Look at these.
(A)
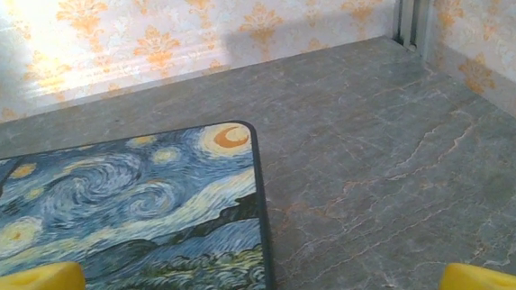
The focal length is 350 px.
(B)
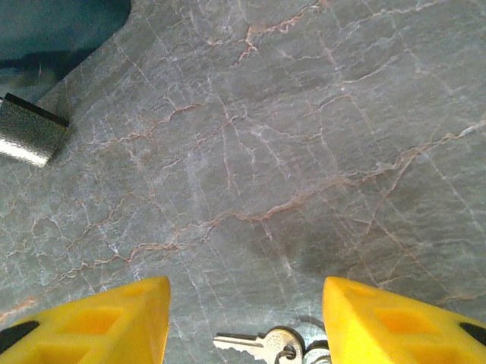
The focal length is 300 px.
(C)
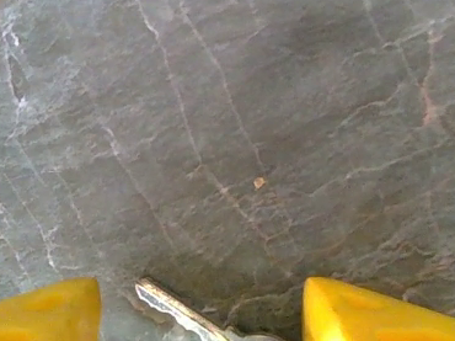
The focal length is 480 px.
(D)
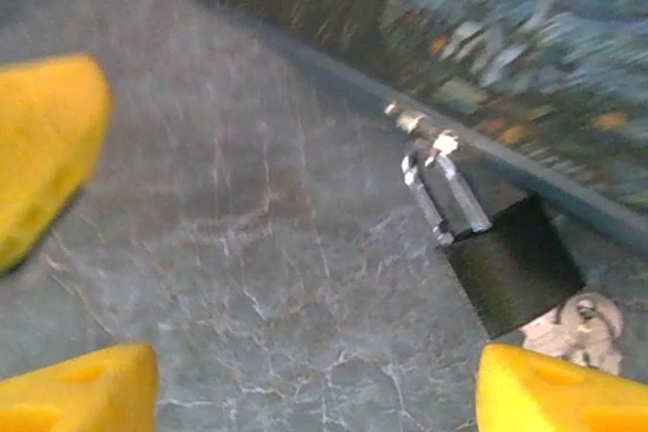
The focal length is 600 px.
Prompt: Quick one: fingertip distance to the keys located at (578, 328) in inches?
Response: roughly 4.0 inches

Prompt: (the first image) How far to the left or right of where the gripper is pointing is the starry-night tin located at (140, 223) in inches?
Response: Estimate: 2.1 inches to the left.

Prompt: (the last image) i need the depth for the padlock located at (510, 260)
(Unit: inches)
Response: The padlock located at (510, 260) sits about 6.3 inches away.

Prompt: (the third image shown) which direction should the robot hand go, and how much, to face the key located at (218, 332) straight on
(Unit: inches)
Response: Jog 0.1 inches to the right and 0.4 inches down.

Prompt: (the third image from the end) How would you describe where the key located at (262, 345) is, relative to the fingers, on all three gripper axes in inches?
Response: The fingertips need to go 0.2 inches to the right, 1.7 inches down and 0.4 inches forward.

